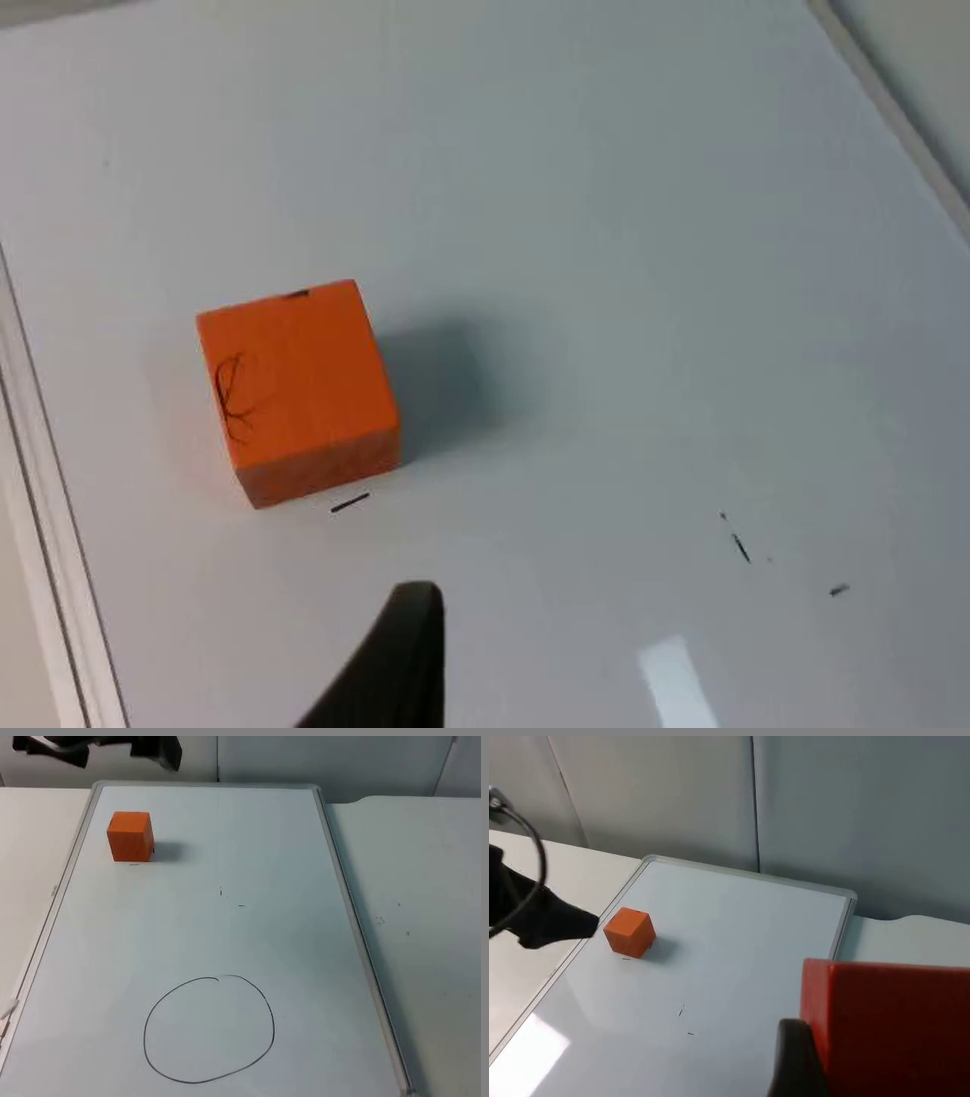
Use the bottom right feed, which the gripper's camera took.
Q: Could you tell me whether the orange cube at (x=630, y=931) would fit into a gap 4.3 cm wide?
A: No.
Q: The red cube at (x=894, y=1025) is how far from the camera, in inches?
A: Roughly 3.8 in from the viewpoint.
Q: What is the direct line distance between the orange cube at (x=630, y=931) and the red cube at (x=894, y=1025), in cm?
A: Close to 59.1 cm.
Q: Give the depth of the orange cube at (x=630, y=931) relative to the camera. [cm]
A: It's 66.0 cm away.
